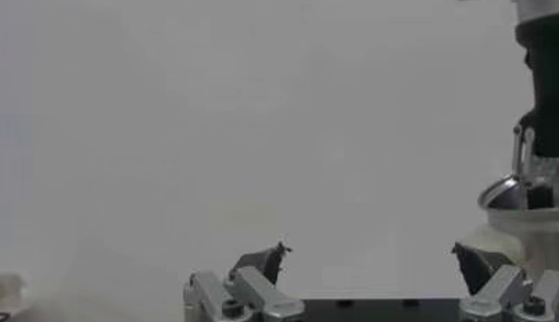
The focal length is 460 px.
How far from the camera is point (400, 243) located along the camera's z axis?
26.67 inches

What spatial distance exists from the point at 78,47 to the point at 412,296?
2.035 ft

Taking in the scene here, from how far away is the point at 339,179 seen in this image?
68.0 centimetres

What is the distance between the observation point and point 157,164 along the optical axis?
70.8 cm

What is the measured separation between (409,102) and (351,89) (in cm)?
8.9

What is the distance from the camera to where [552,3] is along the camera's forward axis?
12.15 inches

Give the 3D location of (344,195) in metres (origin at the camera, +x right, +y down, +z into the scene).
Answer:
(0.100, 0.051, 0.681)

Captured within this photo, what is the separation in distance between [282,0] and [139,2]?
20.9 cm

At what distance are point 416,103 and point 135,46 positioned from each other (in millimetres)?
423

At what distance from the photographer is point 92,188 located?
2.364 ft

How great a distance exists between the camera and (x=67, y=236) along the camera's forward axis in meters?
0.729

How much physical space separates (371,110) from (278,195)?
187 millimetres

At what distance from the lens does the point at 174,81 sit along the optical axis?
697 millimetres

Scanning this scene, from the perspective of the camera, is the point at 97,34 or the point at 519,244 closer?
the point at 519,244

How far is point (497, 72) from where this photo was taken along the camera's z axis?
0.641 metres

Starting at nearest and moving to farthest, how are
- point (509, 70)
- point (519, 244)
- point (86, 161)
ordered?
point (519, 244), point (509, 70), point (86, 161)

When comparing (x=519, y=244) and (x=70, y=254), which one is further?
(x=70, y=254)

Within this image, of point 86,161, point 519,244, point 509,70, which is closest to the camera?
point 519,244

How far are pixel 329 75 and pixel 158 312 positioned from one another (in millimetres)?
439

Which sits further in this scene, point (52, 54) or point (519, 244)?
point (52, 54)

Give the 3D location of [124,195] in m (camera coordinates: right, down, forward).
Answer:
(-0.225, 0.050, 0.716)

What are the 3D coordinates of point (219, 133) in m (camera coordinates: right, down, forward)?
(-0.085, -0.040, 0.694)

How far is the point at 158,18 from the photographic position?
69.3 centimetres
